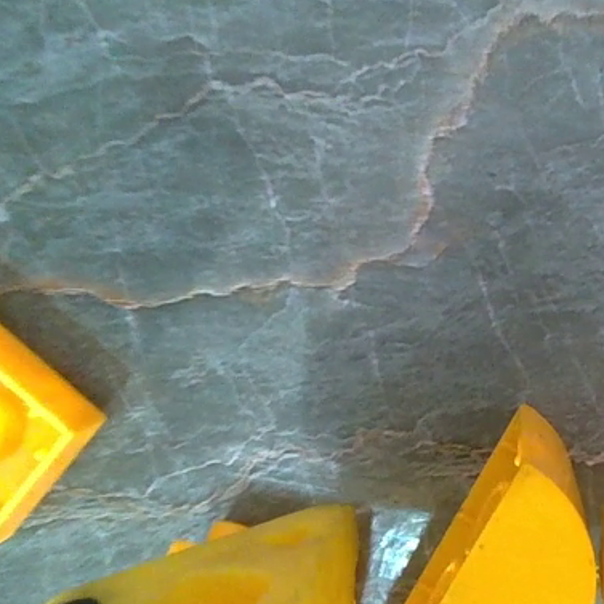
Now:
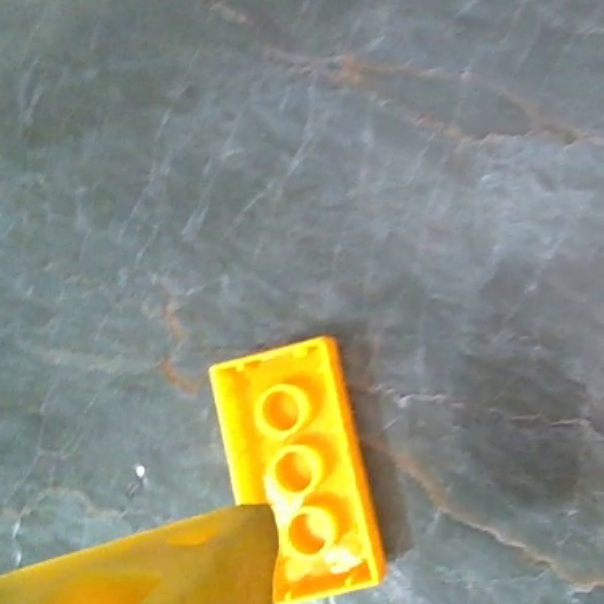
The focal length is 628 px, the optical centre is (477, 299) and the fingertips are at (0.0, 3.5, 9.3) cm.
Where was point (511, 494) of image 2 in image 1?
[193, 231]
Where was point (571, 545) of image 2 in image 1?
[299, 242]
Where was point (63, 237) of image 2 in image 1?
out of view
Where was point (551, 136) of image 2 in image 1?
out of view
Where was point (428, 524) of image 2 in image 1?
[128, 335]
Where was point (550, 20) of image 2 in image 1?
out of view
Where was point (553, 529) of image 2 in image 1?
[266, 239]
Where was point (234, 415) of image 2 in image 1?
out of view
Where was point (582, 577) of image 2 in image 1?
[333, 269]
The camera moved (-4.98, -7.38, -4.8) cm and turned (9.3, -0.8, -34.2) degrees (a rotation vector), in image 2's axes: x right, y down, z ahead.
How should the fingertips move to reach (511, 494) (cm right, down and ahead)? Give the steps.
Match in image 1: (193, 231)
Lens distortion: small
Corrected for the turn = (193, 231) rotated by (-9.3, 0.8, 34.2) degrees = (265, 187)
Disparity in y = 187 − 494 = -307 px
Pixels from centre = 187 − 299 = -112 px
Depth = (focal length × move down − pixels from centre × move ahead) / disparity = (628 × (-7.38) − (-112) × (-4.8)) / (-307) = (-4634.64 − 537.6) / (-307) = -5172.24 / (-307) = 16.8 cm
Right of the camera = (x − centre x) × depth / focal length = (511 − 477) × 16.8 / 628 = 0.9 cm
Down from the camera = (y − centre y) × depth / focal length = (494 − 299) × 16.8 / 628 = 5.2 cm
Offset = (right, down, depth) − fingertips = (0.9, 5.2, 16.8) − (0.0, 3.5, 9.3) = (0.9, 1.7, 7.5) cm
Is that point where the fingertips would close? no
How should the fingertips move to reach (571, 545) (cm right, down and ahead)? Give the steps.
Match in image 1: (299, 242)
Lens distortion: small
Corrected for the turn = (299, 242) rotated by (-9.3, 0.8, 34.2) degrees = (343, 252)
Disparity in y = 252 − 545 = -293 px
Pixels from centre = 252 − 299 = -47 px
Depth = (focal length × move down − pixels from centre × move ahead) / disparity = (628 × (-7.38) − (-47) × (-4.8)) / (-293) = (-4634.64 − 225.6) / (-293) = -4860.24 / (-293) = 16.6 cm
Right of the camera = (x − centre x) × depth / focal length = (571 − 477) × 16.6 / 628 = 2.5 cm
Down from the camera = (y − centre y) × depth / focal length = (545 − 299) × 16.6 / 628 = 6.5 cm
Offset = (right, down, depth) − fingertips = (2.5, 6.5, 16.6) − (0.0, 3.5, 9.3) = (2.5, 3.0, 7.3) cm
Is that point where the fingertips would close? no
